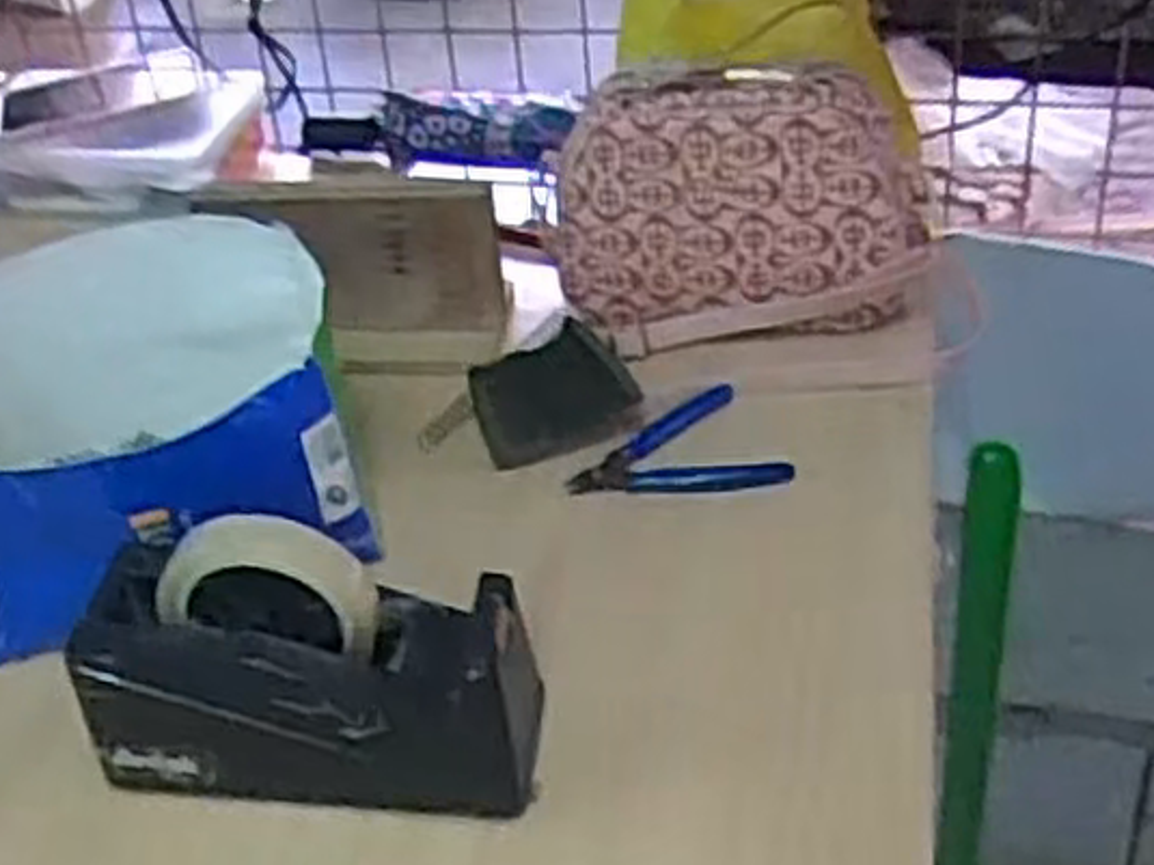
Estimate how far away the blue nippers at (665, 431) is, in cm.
86.2
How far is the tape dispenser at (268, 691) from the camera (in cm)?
68.0
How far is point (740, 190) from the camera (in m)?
0.909
